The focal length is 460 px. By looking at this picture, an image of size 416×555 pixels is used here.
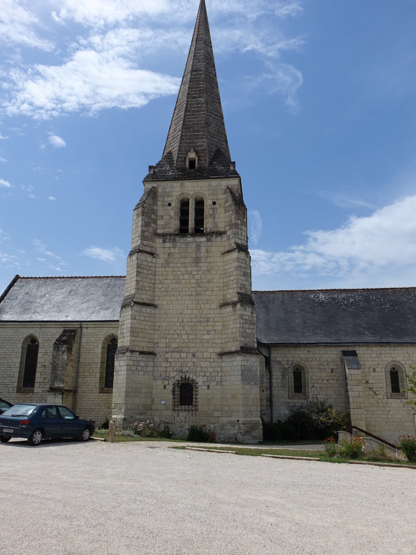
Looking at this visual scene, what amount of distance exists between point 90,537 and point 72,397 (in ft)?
60.0

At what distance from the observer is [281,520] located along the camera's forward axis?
549 cm

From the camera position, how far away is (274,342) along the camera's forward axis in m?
22.0

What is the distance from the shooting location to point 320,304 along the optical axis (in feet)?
80.7

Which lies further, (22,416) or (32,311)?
(32,311)

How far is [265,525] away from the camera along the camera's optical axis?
5.25m

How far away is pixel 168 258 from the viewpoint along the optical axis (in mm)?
19285

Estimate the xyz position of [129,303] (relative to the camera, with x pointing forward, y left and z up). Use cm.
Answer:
(1808, 312, -105)

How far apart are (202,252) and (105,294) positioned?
8167 mm

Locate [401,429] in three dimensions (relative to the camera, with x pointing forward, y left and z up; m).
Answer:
(20.30, -8.57, -6.71)

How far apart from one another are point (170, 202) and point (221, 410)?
907 cm

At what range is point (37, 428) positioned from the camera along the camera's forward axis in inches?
482

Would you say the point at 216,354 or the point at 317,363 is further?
the point at 317,363

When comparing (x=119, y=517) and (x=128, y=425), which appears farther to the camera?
(x=128, y=425)

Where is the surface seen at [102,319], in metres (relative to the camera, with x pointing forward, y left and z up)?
(22.76, 5.24, -2.10)

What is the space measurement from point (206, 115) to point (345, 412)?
15.2m

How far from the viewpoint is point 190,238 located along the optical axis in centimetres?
1940

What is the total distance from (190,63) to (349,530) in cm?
2377

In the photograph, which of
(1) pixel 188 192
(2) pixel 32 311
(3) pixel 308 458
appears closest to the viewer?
(3) pixel 308 458

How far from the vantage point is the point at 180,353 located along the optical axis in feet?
59.3

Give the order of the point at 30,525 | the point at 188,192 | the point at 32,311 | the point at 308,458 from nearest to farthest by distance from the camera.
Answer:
the point at 30,525 < the point at 308,458 < the point at 188,192 < the point at 32,311

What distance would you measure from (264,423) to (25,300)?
14.9m

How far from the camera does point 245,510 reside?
585 cm
